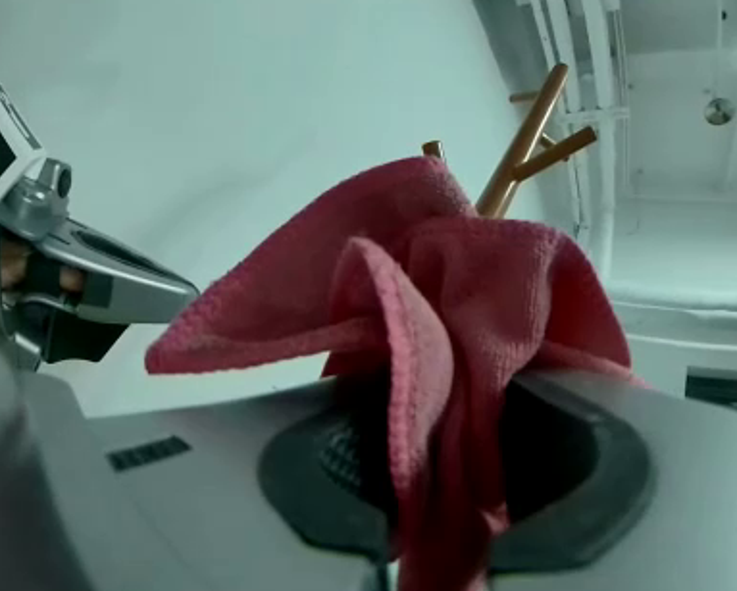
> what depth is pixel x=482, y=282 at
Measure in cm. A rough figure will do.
Roughly 9 centimeters.
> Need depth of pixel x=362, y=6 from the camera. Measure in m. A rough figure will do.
Somewhere near 0.59 meters.
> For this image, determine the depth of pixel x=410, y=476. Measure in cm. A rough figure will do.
I'd say 9 centimeters.
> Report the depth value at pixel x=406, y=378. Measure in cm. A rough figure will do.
Roughly 8 centimeters.
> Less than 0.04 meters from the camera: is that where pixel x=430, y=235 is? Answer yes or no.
No.
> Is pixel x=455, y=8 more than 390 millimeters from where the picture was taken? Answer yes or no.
Yes.
